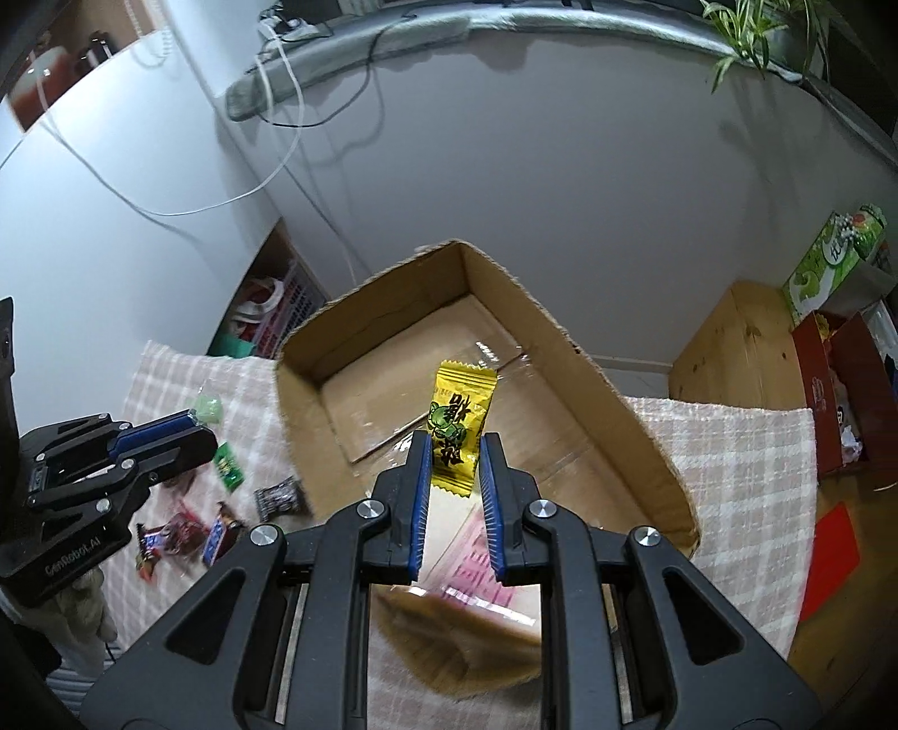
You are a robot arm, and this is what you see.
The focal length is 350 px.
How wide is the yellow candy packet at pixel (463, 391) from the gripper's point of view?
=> 2.0 cm
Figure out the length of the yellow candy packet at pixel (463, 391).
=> 4.6 cm
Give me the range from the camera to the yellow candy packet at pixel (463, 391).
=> 12.4 cm
